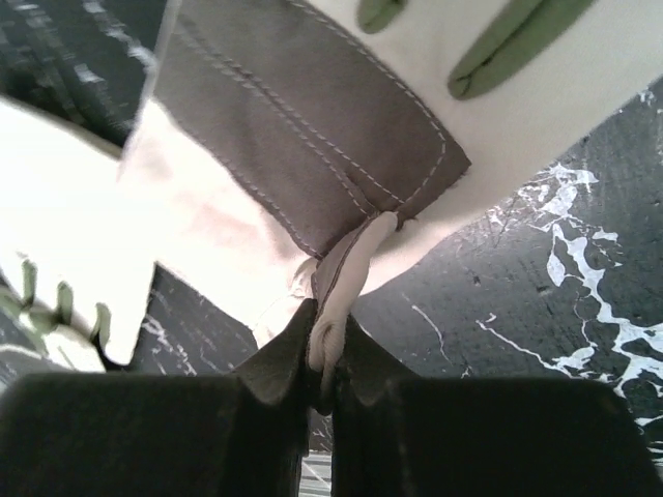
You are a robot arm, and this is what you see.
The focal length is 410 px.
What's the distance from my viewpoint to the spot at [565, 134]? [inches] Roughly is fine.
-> 5in
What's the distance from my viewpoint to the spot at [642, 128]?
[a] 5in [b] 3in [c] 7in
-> a
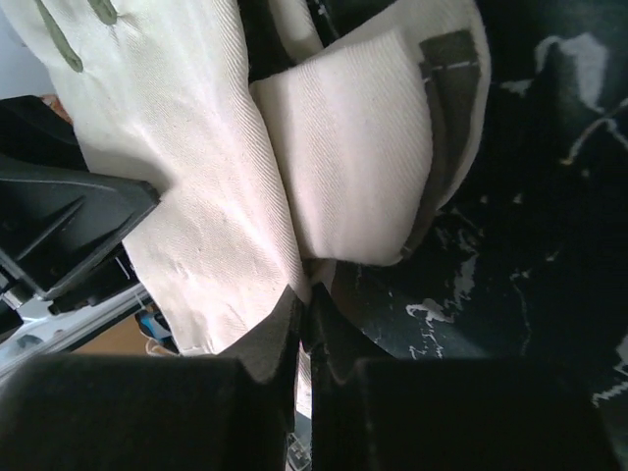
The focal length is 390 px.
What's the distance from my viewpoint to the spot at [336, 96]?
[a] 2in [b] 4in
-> b
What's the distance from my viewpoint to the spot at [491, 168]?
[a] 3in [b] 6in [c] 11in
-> a
